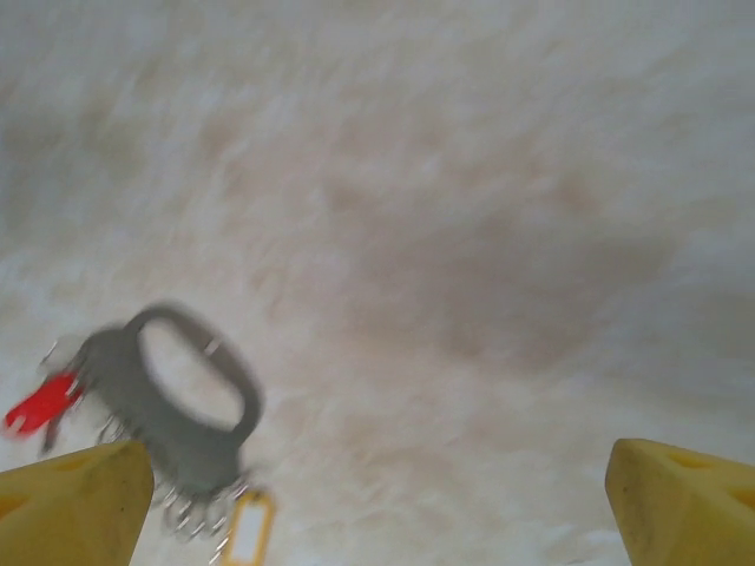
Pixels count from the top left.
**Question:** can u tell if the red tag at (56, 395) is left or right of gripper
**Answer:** The answer is left.

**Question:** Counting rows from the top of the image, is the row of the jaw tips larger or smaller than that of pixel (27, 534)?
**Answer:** The row number is smaller for the jaw tips.

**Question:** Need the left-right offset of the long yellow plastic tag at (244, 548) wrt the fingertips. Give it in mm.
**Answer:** For the long yellow plastic tag at (244, 548): 75 millimetres left.

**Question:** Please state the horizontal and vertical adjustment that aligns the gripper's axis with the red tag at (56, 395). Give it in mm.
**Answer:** The alignment correction needed for the red tag at (56, 395) in the end effector's frame is 215 millimetres left and 126 millimetres down.

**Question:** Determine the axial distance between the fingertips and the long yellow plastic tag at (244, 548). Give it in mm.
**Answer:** 102 millimetres or so.

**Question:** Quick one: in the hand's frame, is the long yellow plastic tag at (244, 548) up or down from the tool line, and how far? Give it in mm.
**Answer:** For the arm to point straight at the long yellow plastic tag at (244, 548), its up/down shift in the gripper's own frame is 174 millimetres down.

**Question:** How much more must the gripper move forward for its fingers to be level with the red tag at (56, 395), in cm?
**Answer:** I'd say 17.7 centimetres.

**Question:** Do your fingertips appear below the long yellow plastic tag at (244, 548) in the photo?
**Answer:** No.

